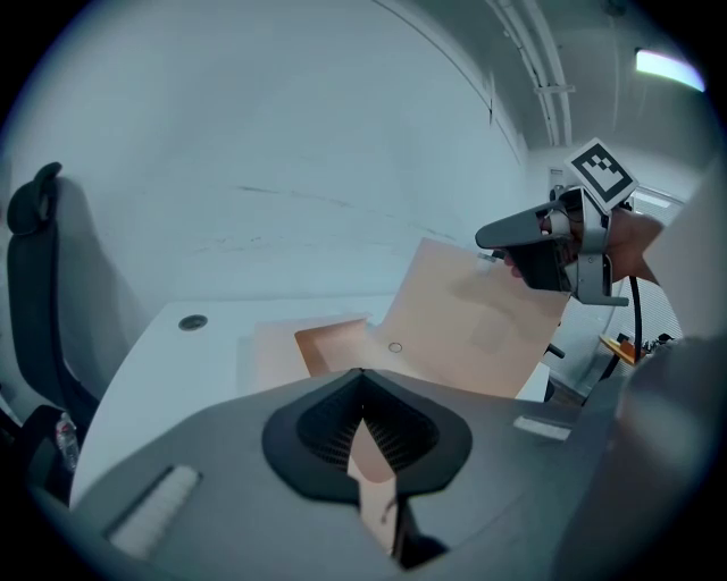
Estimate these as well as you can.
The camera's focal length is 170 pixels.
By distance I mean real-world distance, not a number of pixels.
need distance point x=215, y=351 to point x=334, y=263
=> 407 millimeters
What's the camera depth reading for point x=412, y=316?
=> 376 millimeters
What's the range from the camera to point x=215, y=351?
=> 245 millimeters
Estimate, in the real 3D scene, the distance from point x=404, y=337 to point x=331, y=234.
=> 370 millimeters
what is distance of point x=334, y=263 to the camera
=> 557 millimeters
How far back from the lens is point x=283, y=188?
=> 401 millimeters
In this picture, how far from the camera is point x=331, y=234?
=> 518 millimeters
